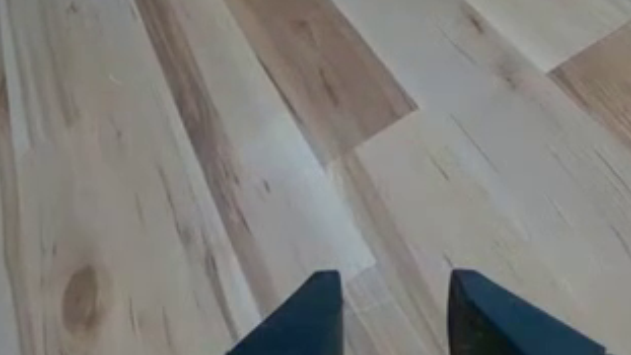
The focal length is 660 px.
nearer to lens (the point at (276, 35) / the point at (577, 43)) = point at (577, 43)
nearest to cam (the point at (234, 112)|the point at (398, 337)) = point at (398, 337)
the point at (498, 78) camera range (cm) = 24.6
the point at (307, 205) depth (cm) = 24.8
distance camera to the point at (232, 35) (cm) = 32.6
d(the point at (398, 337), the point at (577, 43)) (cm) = 12.7
